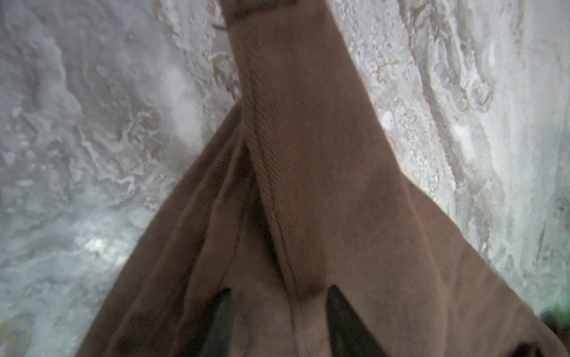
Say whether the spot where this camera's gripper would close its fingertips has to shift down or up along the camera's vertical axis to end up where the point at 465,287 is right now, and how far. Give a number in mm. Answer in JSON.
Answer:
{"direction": "down", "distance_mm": 30}

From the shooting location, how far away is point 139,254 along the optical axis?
8.2cm

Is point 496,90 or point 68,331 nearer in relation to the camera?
point 68,331

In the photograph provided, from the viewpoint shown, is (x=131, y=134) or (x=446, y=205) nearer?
(x=131, y=134)

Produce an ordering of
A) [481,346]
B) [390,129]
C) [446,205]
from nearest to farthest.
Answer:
[390,129]
[446,205]
[481,346]

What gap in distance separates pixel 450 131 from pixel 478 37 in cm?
6.6

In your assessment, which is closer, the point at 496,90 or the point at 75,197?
the point at 75,197

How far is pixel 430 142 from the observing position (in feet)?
0.455

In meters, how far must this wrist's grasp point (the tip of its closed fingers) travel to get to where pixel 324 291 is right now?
0.025

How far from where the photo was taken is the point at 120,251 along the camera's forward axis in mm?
81

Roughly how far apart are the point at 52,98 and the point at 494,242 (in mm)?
312

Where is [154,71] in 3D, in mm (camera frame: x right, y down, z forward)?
(-49, -41, 78)

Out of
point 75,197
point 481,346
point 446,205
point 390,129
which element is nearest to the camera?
point 75,197

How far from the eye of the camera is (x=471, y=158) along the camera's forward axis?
0.518 ft

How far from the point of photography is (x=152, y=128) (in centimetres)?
8.0

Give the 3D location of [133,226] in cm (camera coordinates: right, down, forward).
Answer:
(-5.9, 1.6, 8.2)

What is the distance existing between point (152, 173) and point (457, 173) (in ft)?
0.665

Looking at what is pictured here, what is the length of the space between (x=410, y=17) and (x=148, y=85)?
0.486 ft

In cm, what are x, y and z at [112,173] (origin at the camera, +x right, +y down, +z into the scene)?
(-6.4, -0.4, 7.7)

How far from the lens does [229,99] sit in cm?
8.9

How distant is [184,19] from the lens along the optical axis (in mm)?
80

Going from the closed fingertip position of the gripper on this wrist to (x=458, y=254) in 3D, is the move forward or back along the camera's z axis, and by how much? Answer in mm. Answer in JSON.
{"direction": "forward", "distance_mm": 67}

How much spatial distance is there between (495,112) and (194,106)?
22.6cm

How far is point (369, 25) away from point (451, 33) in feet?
0.231

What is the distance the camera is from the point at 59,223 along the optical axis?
7.3 cm

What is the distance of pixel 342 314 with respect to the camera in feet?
0.243

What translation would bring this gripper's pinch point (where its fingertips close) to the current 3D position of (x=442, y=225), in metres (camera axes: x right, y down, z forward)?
(0.125, -0.022, 0.057)
